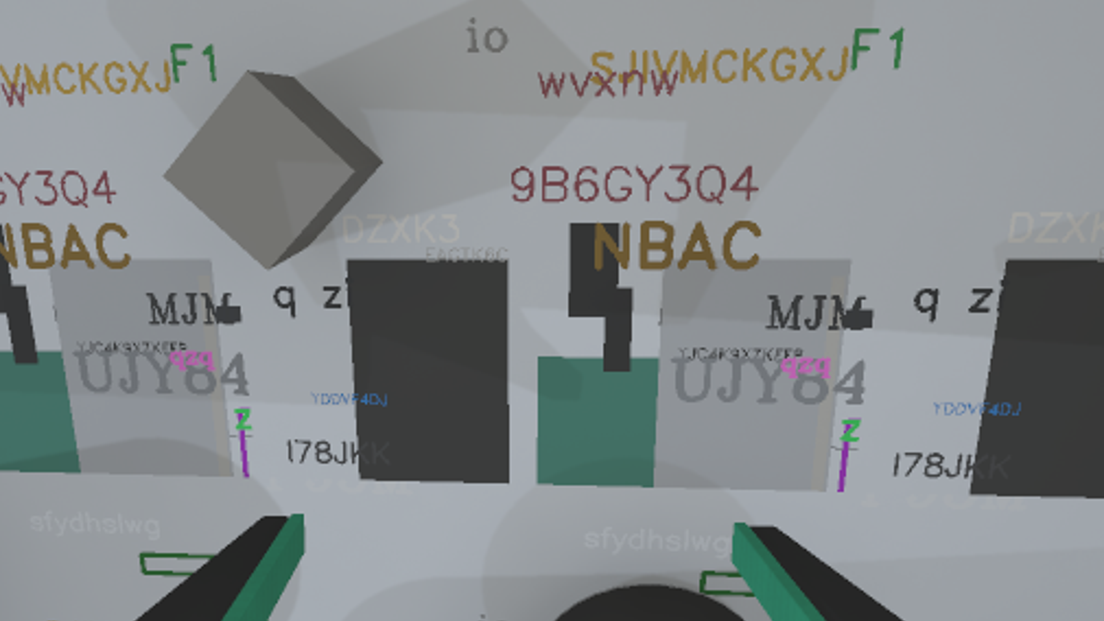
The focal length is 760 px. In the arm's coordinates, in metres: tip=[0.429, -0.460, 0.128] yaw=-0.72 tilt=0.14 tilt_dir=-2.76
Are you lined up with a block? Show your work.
Block: pixel (272, 167)
Where the gripper would land: (526, 390)
Gap right in the image ≈ -0.052 m
Gap up in the image ≈ 0.057 m
Image right, in the arm's axes = (cos(yaw), sin(yaw)) = (cos(-0.72), sin(-0.72)) = (0.752, -0.659)
Image up, in the arm's axes = (-sin(yaw), cos(yaw)) = (0.659, 0.752)
Move = gap right × image right + gap up × image up = -0.052 × (0.752, -0.659) + 0.057 × (0.659, 0.752) = (-0.002, 0.077) m
Goal = tip + move = (0.429, -0.460) + (-0.002, 0.077) = (0.427, -0.383) m
Distance to move = √((-0.002)² + 0.077²) = 0.077 m
Lined up (within 0.02 m)? 0.077 ≥ 0.02, so no
